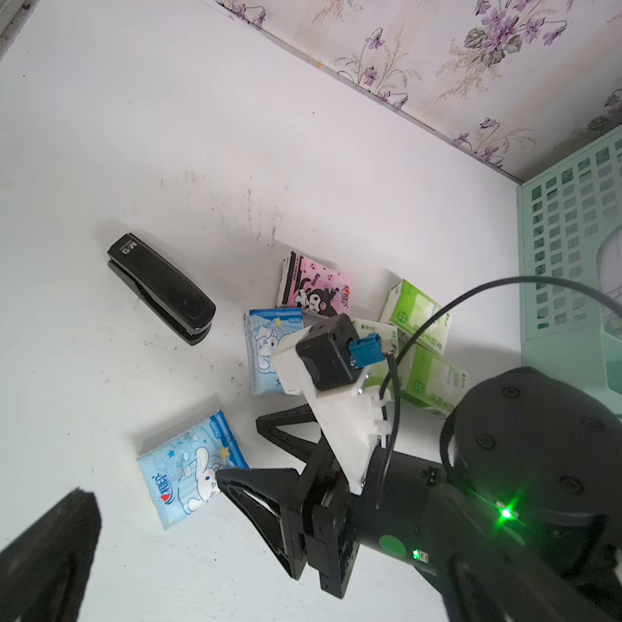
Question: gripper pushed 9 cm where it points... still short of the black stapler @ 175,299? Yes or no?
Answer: Yes.

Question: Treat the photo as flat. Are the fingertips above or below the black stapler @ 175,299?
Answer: Below.

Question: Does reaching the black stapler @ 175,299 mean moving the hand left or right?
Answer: Left.

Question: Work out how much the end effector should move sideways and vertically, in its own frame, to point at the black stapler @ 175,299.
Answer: Left by 7.3 cm, down by 3.7 cm.

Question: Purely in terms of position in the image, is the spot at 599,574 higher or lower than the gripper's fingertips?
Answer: Lower.

